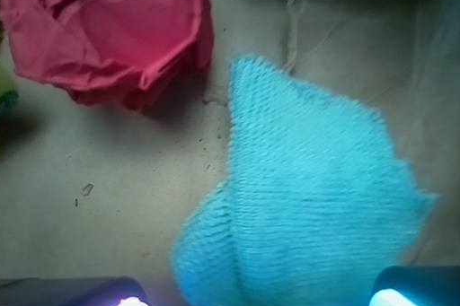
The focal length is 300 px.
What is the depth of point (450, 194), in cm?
10.4
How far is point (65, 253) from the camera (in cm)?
9.5
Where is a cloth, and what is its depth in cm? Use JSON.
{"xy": [317, 207], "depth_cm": 7.9}
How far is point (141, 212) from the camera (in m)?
0.101
